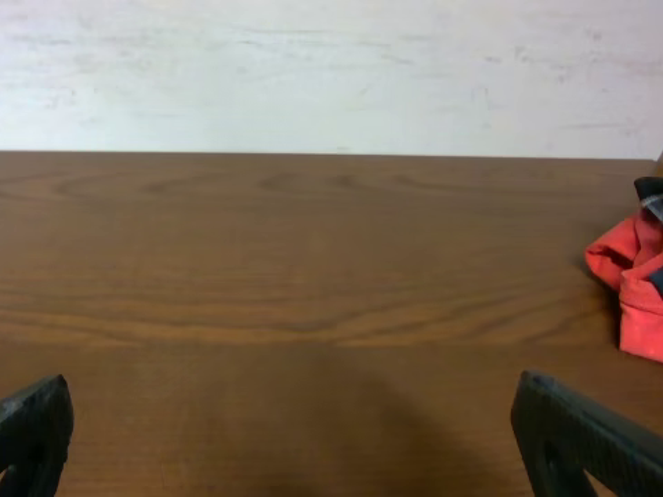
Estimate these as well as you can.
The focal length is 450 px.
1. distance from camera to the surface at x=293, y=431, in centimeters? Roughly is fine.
The surface at x=293, y=431 lies at roughly 27cm from the camera.
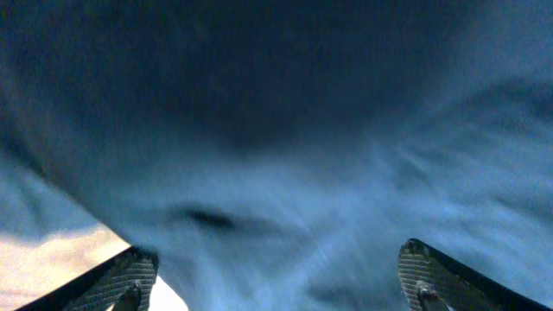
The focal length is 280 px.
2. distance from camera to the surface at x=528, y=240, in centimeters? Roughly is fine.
The surface at x=528, y=240 lies at roughly 17cm from the camera.
